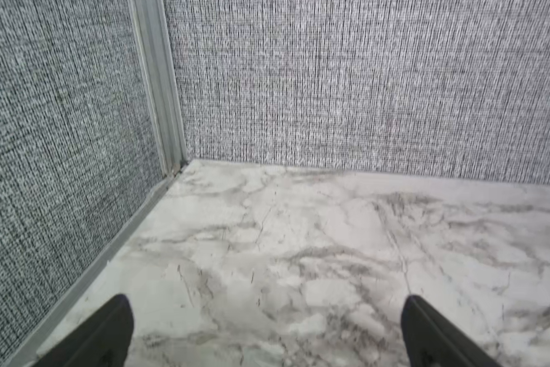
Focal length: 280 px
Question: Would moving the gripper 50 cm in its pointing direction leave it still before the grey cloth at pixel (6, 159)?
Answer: no

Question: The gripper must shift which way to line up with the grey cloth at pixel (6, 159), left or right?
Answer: left

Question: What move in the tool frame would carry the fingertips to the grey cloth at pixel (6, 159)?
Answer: left 26.6 cm / down 5.3 cm / forward 19.8 cm

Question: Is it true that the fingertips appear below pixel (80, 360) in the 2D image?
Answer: no

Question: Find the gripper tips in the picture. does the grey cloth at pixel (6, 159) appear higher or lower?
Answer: higher

